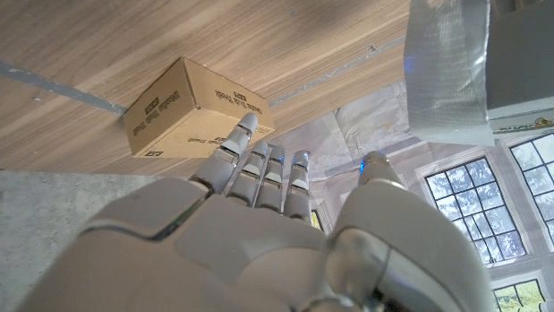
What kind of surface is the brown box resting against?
A wood-grained surface
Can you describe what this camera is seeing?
A grey robotic hand reaches into view with its fingers spread, near a brown printed box on a wood-grained surface. The view looks tilted or upside down, with paned windows on the right and a silvery, shiny object near the top right corner. A plain grey surface shows on the left.
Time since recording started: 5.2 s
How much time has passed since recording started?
5.2 s have passed since recording started.
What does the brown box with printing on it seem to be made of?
It seems to be made of cardboard.
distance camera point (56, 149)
0.322 metres
